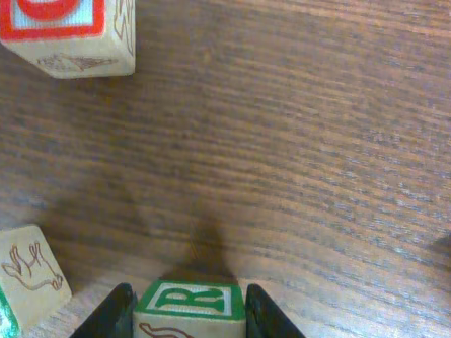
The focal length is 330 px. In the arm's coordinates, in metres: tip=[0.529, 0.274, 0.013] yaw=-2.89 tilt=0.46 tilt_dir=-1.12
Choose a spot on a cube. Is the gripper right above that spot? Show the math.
Cube: at (188, 314)
Where the gripper would land: (185, 301)
Offset right in the image: about 0.001 m
Offset up in the image: about 0.001 m
Image right, in the arm's axes = (cos(yaw), sin(yaw)) = (cos(-2.89), sin(-2.89)) = (-0.969, -0.249)
Image up, in the arm's axes = (-sin(yaw), cos(yaw)) = (0.249, -0.969)
Move = offset right * image right + offset up * image up = 0.001 * (-0.969, -0.249) + 0.001 * (0.249, -0.969) = (-0.001, -0.001) m
Target = tip + move = (0.529, 0.274) + (-0.001, -0.001) = (0.528, 0.273) m
Length of the move = sqrt((-0.001)^2 + (-0.001)^2) = 0.001 m
Lined up (within 0.02 m)? 0.001 < 0.02, so yes
